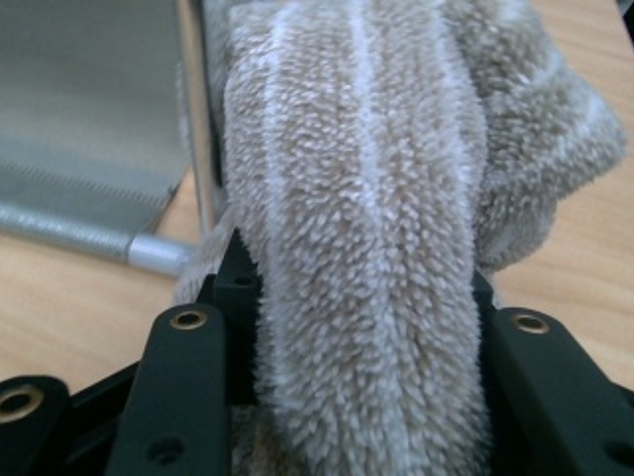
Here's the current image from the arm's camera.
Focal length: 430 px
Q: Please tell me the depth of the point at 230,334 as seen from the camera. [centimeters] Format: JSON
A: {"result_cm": 7.6}
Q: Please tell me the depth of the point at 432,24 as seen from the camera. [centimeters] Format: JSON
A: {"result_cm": 7.8}
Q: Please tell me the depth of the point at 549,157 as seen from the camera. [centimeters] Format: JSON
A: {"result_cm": 8.3}
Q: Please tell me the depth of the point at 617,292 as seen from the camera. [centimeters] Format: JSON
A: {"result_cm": 16.9}
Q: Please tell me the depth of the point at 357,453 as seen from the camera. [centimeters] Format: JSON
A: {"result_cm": 6.2}
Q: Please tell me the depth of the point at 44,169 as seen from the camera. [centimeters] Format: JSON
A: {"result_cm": 16.1}
